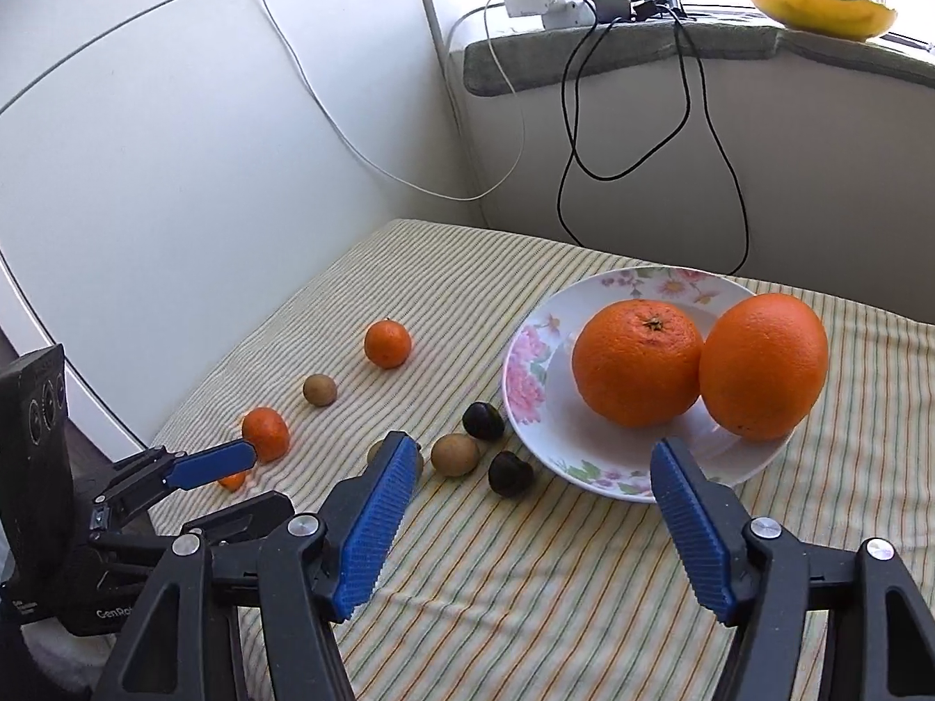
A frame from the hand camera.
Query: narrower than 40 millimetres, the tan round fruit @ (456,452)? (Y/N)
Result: Y
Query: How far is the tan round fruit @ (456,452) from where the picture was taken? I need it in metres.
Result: 0.228
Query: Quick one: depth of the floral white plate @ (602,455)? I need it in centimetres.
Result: 21.0
